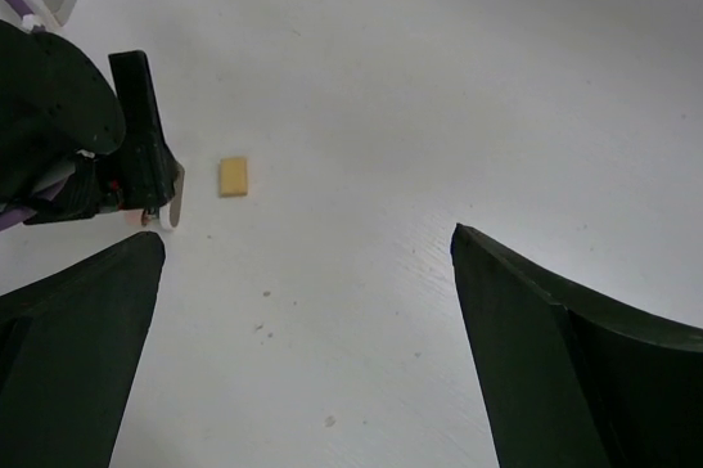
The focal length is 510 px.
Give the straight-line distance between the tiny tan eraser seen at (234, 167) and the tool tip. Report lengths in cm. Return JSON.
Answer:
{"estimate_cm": 30.2}
